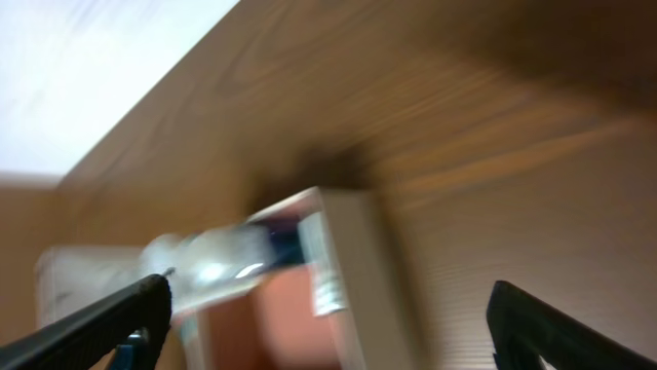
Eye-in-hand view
Which is farther out, the point at (x=586, y=219) or the point at (x=206, y=212)? Answer: the point at (x=206, y=212)
Measure how far the point at (x=206, y=212) and the point at (x=206, y=42) are from each other. Answer: 25.8 cm
Need depth of the point at (x=566, y=247) from the camera. Answer: 22.7 cm
In this picture, how far from the camera is the point at (x=332, y=263)? Answer: 23.4 cm
I'd like to know which is nearer the camera: the point at (x=206, y=42) or the point at (x=65, y=163). Answer: the point at (x=206, y=42)
What's the distance between the point at (x=332, y=263) and the point at (x=65, y=163)? Answer: 90.1 cm
